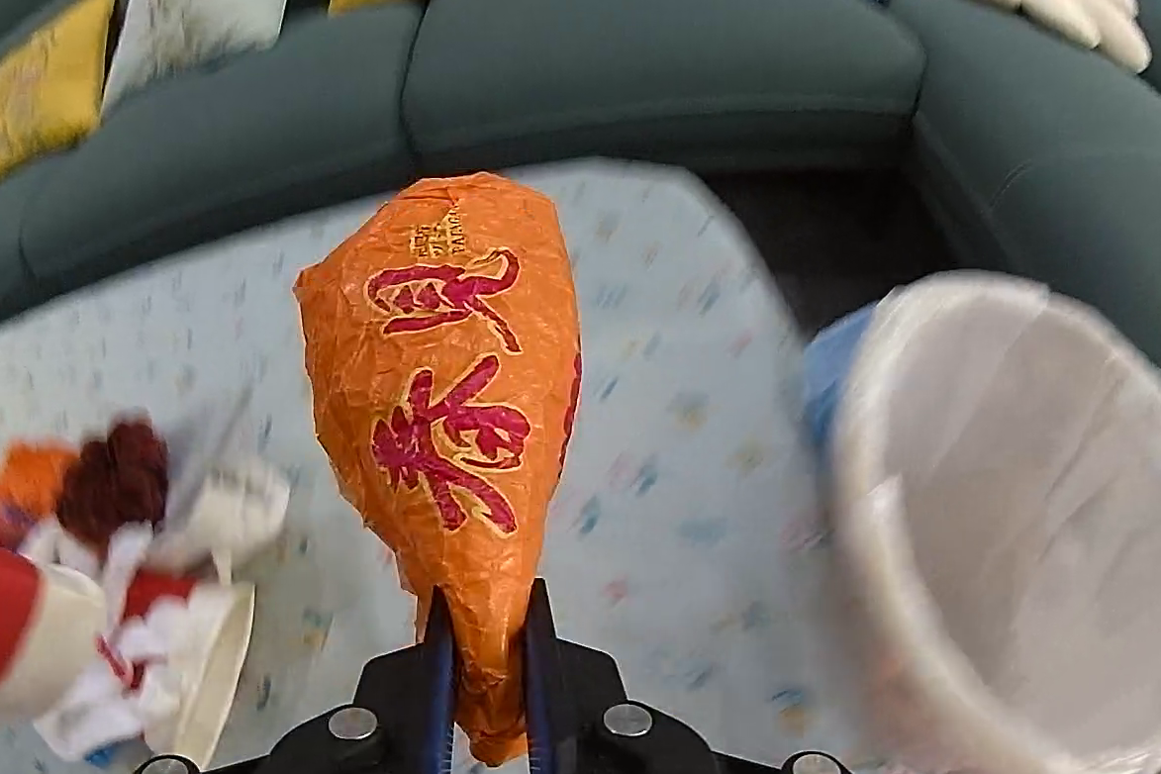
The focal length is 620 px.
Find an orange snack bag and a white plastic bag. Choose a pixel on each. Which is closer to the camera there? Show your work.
Orange snack bag: pixel (439, 322), depth ≈ 12.8 cm
White plastic bag: pixel (979, 567), depth ≈ 28.6 cm
Depths: 12.8 < 28.6
Closer to the camera: orange snack bag
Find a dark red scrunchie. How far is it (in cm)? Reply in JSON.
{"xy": [116, 482], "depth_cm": 24.7}
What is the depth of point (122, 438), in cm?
26.7
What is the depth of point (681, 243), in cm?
32.0
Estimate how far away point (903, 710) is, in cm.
17.6
